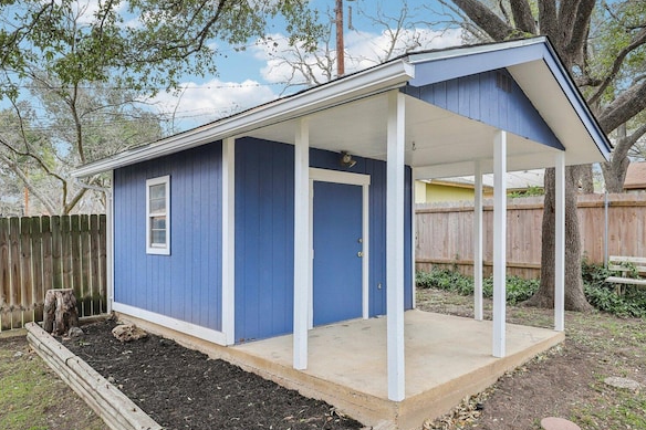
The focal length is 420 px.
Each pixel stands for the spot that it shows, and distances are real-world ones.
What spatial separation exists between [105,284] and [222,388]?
4.32 meters

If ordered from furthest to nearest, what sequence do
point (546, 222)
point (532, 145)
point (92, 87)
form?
1. point (92, 87)
2. point (546, 222)
3. point (532, 145)

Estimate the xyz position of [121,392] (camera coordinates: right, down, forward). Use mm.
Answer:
(-1694, 1498, 3565)

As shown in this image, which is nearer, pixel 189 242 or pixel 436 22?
pixel 189 242

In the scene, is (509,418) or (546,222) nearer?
(509,418)

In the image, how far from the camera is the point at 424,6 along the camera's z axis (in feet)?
39.1

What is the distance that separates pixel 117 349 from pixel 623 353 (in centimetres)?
602

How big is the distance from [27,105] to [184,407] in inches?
512

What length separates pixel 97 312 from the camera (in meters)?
7.07

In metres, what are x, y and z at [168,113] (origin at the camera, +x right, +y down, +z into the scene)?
(-5.05, -3.33, 13.99)

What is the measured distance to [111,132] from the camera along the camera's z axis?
14.2 m

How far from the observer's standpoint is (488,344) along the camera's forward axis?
176 inches

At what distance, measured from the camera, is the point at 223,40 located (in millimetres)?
9355

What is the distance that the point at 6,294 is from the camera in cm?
629

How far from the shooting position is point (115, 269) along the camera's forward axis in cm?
697

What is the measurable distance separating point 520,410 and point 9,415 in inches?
169

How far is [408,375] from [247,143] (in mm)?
2910

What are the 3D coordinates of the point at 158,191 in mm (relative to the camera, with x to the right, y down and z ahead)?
(-2284, -322, 5931)

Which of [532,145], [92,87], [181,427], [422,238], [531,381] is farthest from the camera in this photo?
[92,87]

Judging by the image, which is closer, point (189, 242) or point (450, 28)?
point (189, 242)

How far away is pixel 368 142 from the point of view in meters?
4.89

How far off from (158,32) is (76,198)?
190 inches

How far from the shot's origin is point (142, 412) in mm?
3129
